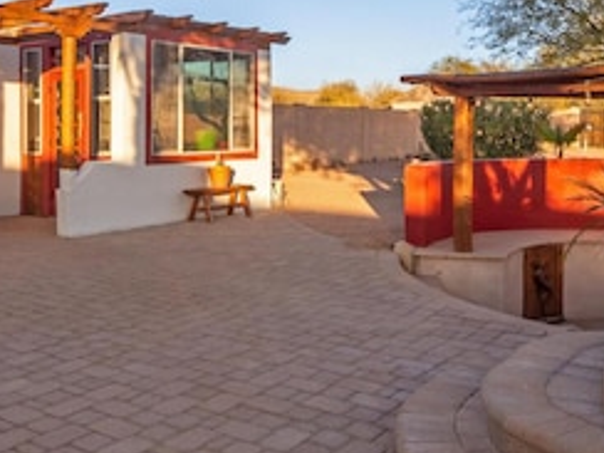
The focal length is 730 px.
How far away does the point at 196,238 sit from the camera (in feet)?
31.0

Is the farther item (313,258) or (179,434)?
(313,258)

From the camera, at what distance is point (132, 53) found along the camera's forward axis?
995 centimetres

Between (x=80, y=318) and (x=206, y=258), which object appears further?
(x=206, y=258)

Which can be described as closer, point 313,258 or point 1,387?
point 1,387

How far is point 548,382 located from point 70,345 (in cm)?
300

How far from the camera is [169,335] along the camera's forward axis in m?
5.30

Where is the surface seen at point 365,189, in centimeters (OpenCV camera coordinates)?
(135, -88, 1637)

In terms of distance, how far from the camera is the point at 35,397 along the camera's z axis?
4.12m

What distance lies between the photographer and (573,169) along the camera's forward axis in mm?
10325

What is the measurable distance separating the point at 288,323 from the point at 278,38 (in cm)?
708

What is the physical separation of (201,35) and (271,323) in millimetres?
6367

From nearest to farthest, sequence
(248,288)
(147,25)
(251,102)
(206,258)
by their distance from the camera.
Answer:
(248,288) < (206,258) < (147,25) < (251,102)

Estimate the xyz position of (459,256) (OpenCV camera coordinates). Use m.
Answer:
(1.76, 0.29, 8.66)

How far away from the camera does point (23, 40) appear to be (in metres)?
10.8

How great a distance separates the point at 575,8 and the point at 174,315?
496 inches

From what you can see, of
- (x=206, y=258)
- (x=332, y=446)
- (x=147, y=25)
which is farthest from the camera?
(x=147, y=25)

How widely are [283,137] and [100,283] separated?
13180mm

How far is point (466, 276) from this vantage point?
8.71 meters

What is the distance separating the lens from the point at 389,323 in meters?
5.72

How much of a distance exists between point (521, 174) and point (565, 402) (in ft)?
23.6

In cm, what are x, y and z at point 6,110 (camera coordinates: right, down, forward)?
(-461, -181, 1098)

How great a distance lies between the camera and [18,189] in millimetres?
11403
